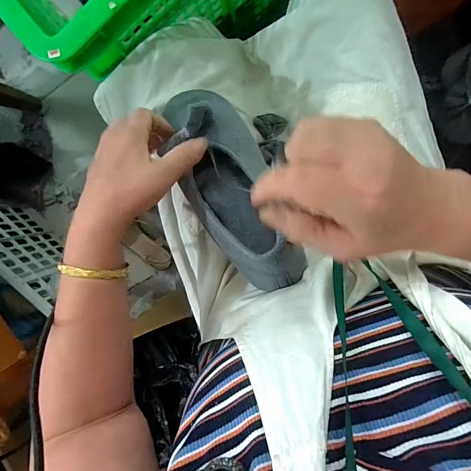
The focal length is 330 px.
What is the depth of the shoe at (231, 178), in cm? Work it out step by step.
Edges: (176, 95), (292, 284)
Actual span across the view ≈ 23.1 cm
Span in the image = √((292 - 176)² + (284 - 95)²) = 222 px
Distance from the camera = focal length · actual span / span in the image = 330 · 23.1 / 222 = 34.3 cm
